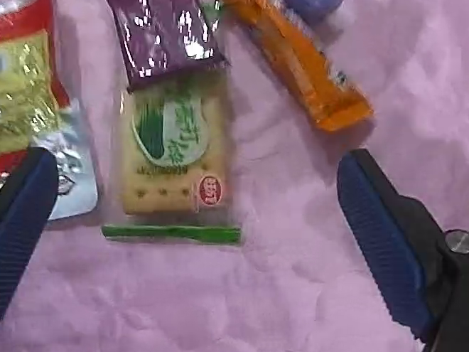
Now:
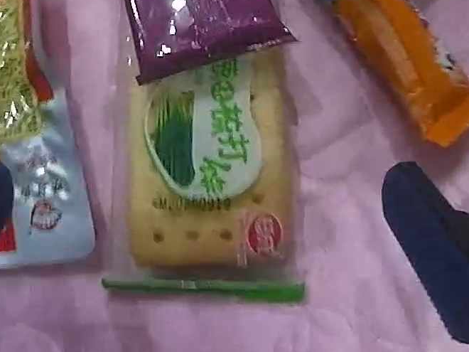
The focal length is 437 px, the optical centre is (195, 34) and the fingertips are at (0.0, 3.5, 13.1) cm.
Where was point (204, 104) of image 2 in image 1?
[170, 106]
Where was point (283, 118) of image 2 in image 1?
[223, 115]
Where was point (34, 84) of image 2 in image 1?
[56, 96]
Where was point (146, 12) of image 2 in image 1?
[133, 48]
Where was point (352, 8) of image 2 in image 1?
[272, 44]
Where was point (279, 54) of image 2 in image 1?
[222, 74]
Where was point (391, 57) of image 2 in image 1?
[295, 76]
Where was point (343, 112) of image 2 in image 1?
[268, 113]
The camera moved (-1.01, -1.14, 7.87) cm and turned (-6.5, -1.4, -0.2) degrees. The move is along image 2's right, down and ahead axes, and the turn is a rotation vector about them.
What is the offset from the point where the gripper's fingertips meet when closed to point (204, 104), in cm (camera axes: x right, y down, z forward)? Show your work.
In image 1: (170, 106)
Lens distortion: small
Corrected for the turn = (170, 106) rotated by (6.5, 1.4, 0.2) degrees = (181, 56)
Shift in y = 56 - 104 = -48 px
Pixels from centre = 56 - 34 = 22 px
Depth = (focal length · move down - pixels from centre · move ahead) / shift = (437 · (-1.14) - 22 · 7.87) / (-48) = (-498.18 - 173.14) / (-48) = -671.32 / (-48) = 14.0 cm
Right of the camera = (x - centre x) · depth / focal length = (204 - 195) · 14.0 / 437 = 0.3 cm
Down from the camera = (y - centre y) · depth / focal length = (104 - 34) · 14.0 / 437 = 2.2 cm
Offset = (right, down, depth) - fingertips = (0.3, 2.2, 14.0) - (0.0, 3.5, 13.1) = (0.3, -1.3, 0.9) cm
Between the fingers? maybe
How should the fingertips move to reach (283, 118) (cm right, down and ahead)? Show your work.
In image 1: (223, 115)
Lens distortion: small
Corrected for the turn = (223, 115) rotated by (6.5, 1.4, 0.2) degrees = (233, 65)
Shift in y = 65 - 118 = -53 px
Pixels from centre = 65 - 34 = 31 px
Depth = (focal length · move down - pixels from centre · move ahead) / shift = (437 · (-1.14) - 31 · 7.87) / (-53) = (-498.18 - 243.97) / (-53) = -742.15 / (-53) = 14.0 cm
Right of the camera = (x - centre x) · depth / focal length = (283 - 195) · 14.0 / 437 = 2.8 cm
Down from the camera = (y - centre y) · depth / focal length = (118 - 34) · 14.0 / 437 = 2.7 cm
Offset = (right, down, depth) - fingertips = (2.8, 2.7, 14.0) - (0.0, 3.5, 13.1) = (2.8, -0.8, 0.9) cm
Between the fingers? maybe
